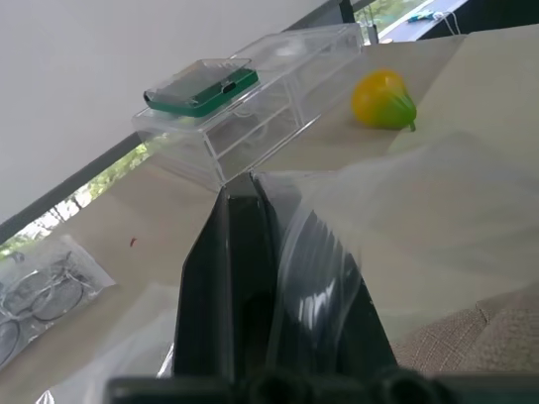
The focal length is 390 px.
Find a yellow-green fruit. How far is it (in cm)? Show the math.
Position in the image: (383, 98)
Endpoints: (352, 98), (412, 100)
Size in the image = √((412 − 352)² + (100 − 98)²) = 60 px
Physical size ≈ 6.7 cm
Distance = focal length × physical size / size in the image = 390 × 6.7 / 60 = 43.5 cm
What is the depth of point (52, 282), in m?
0.400
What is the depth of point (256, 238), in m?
0.068
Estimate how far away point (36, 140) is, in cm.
71.3
